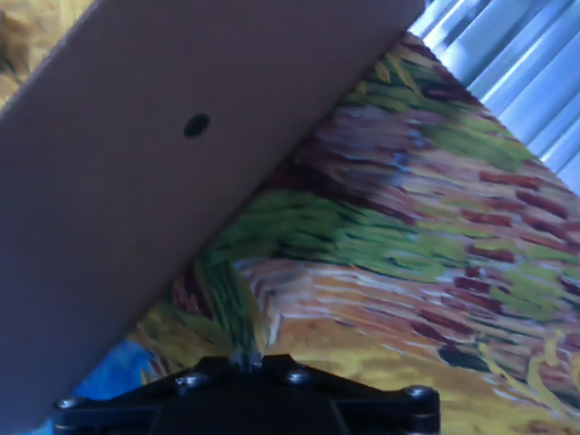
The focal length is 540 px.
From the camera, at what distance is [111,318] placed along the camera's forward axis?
1.624 feet

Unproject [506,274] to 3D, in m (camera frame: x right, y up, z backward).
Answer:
(0.208, -0.055, -0.543)

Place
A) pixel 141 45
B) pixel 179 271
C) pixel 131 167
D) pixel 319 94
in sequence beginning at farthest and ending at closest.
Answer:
pixel 179 271 > pixel 319 94 > pixel 131 167 > pixel 141 45

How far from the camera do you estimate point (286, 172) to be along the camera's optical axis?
1.730 feet

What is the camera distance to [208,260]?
1.738 feet

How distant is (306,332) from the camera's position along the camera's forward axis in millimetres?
542

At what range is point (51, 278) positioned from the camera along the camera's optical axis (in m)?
0.392

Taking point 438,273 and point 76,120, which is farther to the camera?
point 438,273

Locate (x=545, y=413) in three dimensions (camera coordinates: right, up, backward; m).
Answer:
(0.248, -0.191, -0.553)

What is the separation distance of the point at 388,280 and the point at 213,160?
215 millimetres

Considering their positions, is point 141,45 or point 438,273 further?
point 438,273

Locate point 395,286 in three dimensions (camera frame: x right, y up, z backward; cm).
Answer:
(10.3, -6.8, -54.1)

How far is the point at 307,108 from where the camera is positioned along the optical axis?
1.633ft

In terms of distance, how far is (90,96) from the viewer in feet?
1.017

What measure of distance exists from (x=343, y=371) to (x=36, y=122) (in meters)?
0.376

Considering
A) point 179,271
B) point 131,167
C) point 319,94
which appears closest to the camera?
point 131,167

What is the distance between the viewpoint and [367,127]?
52.7 centimetres

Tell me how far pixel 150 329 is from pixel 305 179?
0.212 metres

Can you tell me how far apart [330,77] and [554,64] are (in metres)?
0.217

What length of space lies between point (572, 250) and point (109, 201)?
0.432 m

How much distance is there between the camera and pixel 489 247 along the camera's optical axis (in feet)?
1.775

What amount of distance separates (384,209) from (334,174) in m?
0.060
